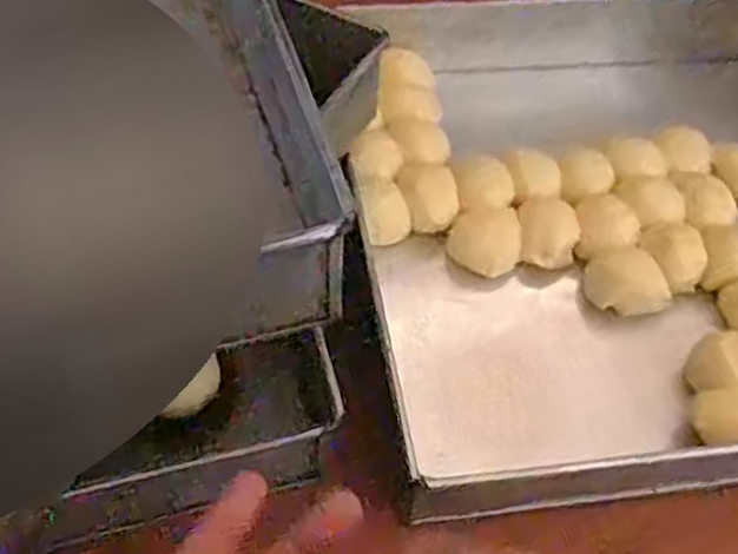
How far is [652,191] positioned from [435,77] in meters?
0.198

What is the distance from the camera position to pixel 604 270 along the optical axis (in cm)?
54.7

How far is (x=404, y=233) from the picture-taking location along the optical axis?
55.8 centimetres

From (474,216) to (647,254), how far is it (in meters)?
0.122

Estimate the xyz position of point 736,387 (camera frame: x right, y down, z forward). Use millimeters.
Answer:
(219, 66, 472)

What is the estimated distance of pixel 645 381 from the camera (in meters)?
0.523

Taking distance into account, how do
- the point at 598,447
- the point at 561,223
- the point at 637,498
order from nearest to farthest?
the point at 637,498 < the point at 598,447 < the point at 561,223

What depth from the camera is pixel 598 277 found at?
54.6 centimetres

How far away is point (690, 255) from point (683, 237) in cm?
1.3

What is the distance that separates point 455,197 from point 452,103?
97mm

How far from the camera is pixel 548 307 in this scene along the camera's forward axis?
54.4 cm

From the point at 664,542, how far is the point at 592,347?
136 millimetres

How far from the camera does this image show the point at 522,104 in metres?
0.623

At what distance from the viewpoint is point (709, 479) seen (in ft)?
1.482

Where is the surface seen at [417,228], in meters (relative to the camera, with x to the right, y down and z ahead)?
(0.035, -0.035, 0.561)

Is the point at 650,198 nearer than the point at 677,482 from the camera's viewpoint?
No

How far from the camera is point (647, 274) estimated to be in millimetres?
539

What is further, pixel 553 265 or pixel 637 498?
pixel 553 265

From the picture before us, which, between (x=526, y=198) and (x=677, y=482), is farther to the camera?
(x=526, y=198)

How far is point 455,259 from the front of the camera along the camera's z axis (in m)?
0.555

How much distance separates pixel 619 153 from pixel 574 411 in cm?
20.8

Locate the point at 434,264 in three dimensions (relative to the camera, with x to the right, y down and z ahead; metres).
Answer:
(0.046, -0.009, 0.552)

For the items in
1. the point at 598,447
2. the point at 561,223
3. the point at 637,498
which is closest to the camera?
the point at 637,498
